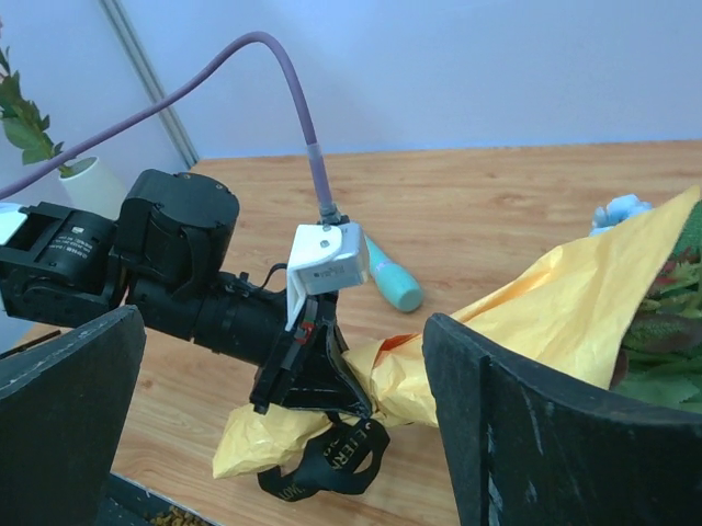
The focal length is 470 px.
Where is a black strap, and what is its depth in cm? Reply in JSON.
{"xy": [335, 454], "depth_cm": 37.6}
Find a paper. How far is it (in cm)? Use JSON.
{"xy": [555, 317], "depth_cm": 29.1}
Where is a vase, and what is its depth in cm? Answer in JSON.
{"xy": [97, 191], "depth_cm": 74.4}
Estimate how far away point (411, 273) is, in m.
0.650
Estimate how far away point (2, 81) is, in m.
0.635
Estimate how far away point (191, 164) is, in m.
1.200
